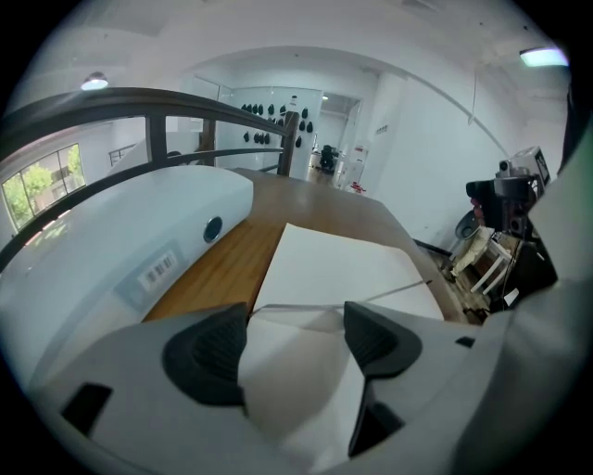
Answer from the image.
Looking through the camera, the spot at column 355, row 130 is about 92 inches away.
Looking through the camera, the notebook at column 343, row 270 is about 6 inches away.
Measured from the camera, the spot at column 363, row 203 sits behind the spot at column 219, row 284 by 12 inches.
From the lens, the spot at column 315, row 271 is about 6 inches away.
The depth of the spot at column 324, row 121 is 169 inches.
Between the notebook at column 343, row 270 and the spot at column 343, row 339, the distance is 3 inches.
